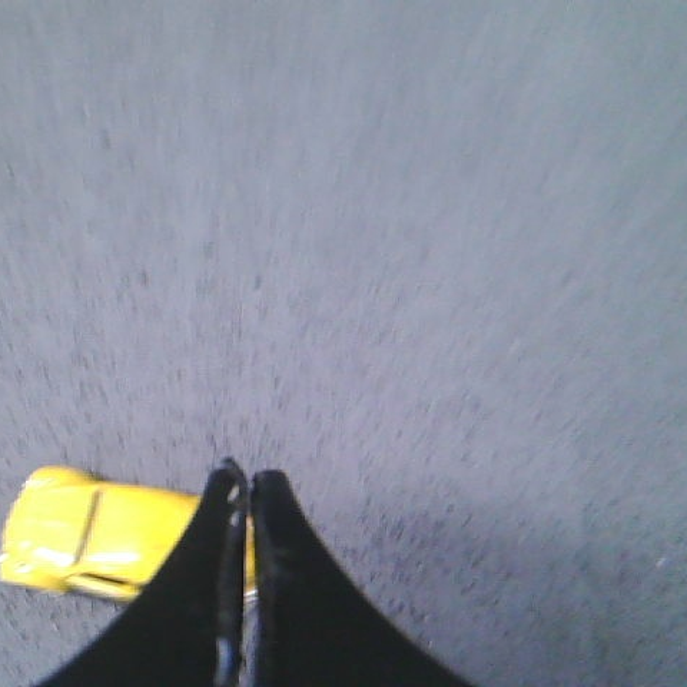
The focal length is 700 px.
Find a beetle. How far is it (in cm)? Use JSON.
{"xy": [93, 537], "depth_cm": 26.8}
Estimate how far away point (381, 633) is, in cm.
6.9
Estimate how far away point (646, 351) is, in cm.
37.1
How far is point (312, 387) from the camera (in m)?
0.348
